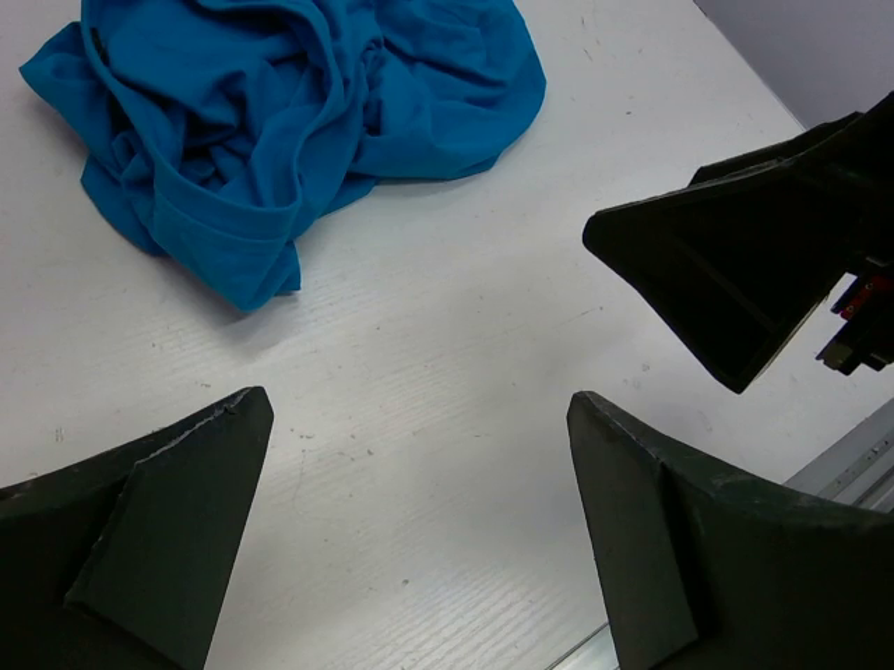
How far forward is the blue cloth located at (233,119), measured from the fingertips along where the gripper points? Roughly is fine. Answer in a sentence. The blue cloth is 186 mm ahead.
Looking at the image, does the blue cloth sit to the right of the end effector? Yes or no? No.
